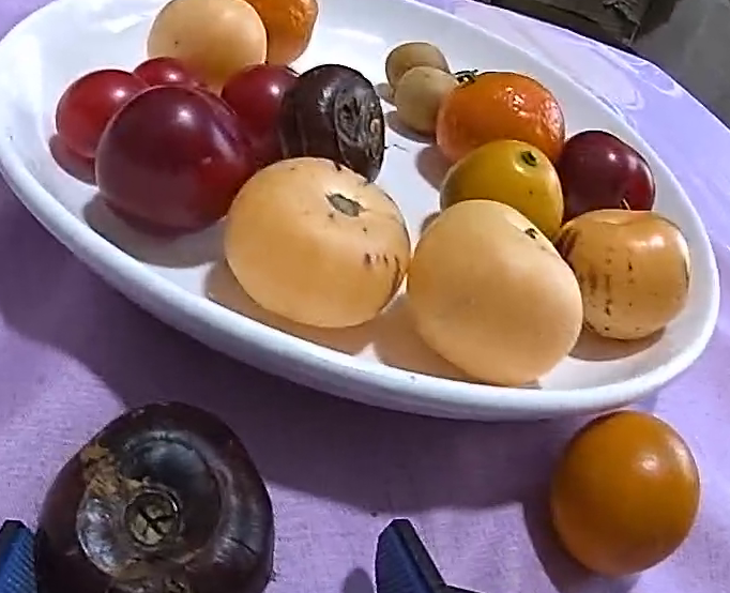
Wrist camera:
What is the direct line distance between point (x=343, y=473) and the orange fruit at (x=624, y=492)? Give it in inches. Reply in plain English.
The distance is about 2.5 inches.
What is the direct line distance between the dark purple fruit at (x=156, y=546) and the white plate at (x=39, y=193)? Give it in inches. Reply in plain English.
The distance is about 3.2 inches.
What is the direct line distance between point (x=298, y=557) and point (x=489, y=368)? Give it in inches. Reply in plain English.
The distance is about 2.4 inches.
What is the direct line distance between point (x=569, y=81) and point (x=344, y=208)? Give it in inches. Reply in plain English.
The distance is about 7.7 inches.
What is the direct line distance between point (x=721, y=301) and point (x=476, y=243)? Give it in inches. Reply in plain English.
The distance is about 7.3 inches.
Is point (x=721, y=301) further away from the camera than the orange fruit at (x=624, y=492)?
yes
